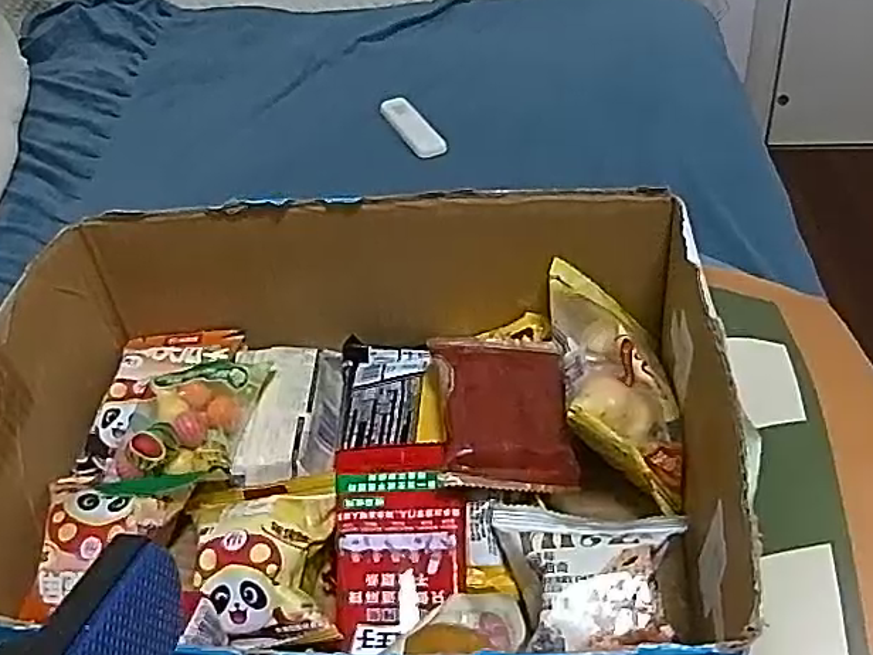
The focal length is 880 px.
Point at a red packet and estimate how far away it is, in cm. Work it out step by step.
Pixel: (503, 406)
Opposite edges: (444, 423), (563, 407)
Apparent size = √((563 − 444)² + (423 − 407)²) = 120 px
Real size ≈ 5.5 cm
Distance = focal length × real size / apparent size = 880 × 5.5 / 120 = 40.3 cm
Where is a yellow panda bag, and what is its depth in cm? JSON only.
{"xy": [258, 579], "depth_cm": 33.6}
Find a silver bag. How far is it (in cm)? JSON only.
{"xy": [595, 579], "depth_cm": 33.0}
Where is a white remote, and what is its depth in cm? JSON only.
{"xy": [411, 125], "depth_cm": 129.8}
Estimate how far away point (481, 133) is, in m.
1.281
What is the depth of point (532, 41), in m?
1.469
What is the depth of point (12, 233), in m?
1.119
